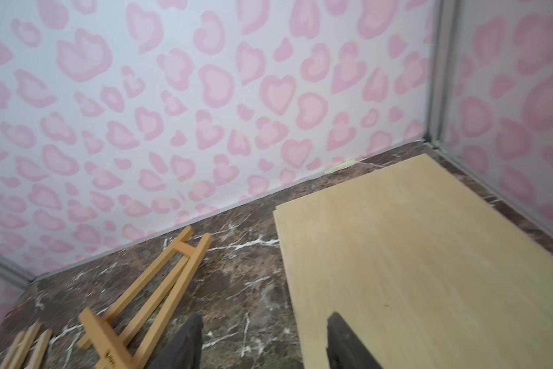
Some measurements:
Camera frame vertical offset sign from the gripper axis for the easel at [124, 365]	down
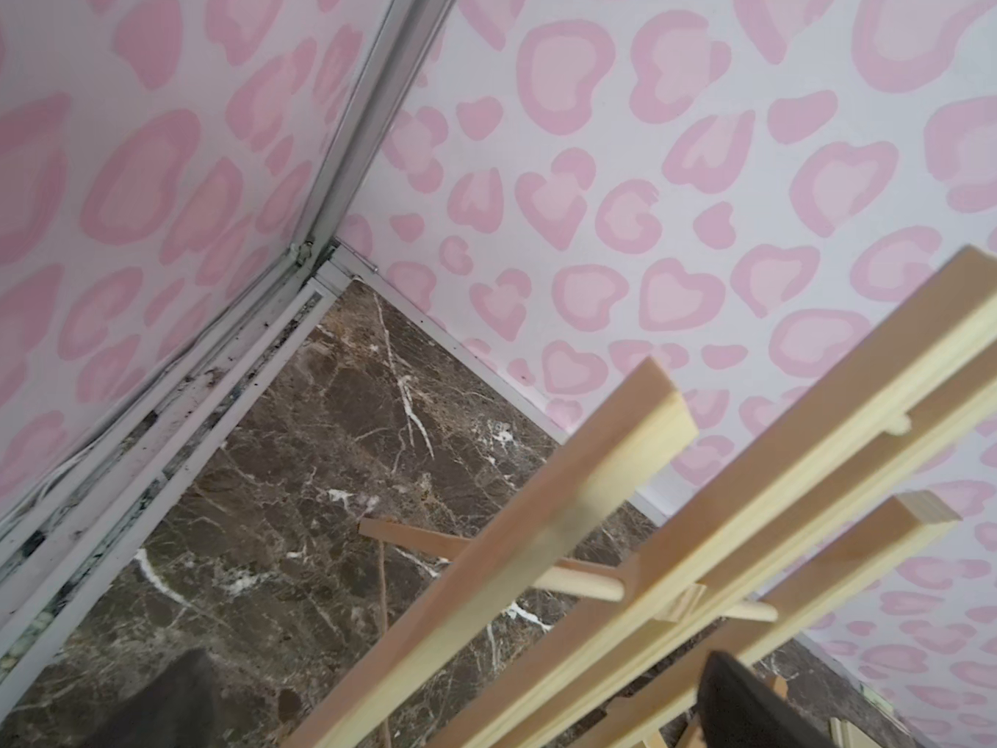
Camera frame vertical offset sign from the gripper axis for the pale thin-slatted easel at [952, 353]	up
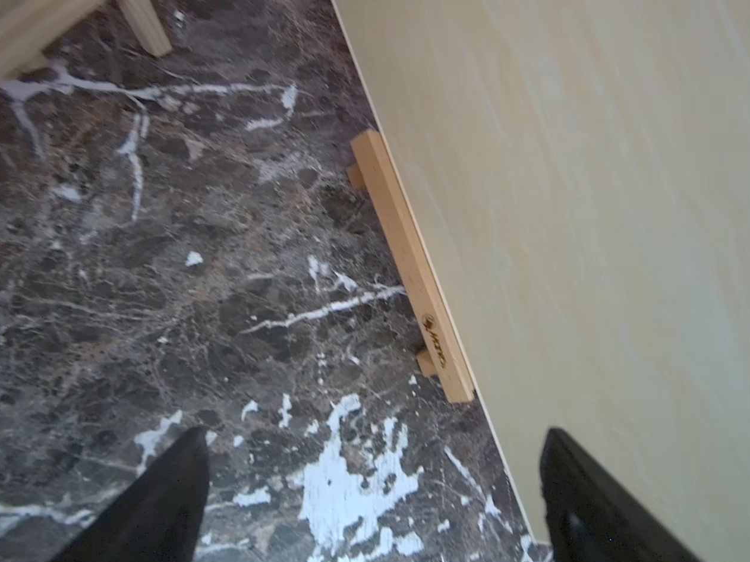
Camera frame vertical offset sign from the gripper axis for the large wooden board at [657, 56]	up
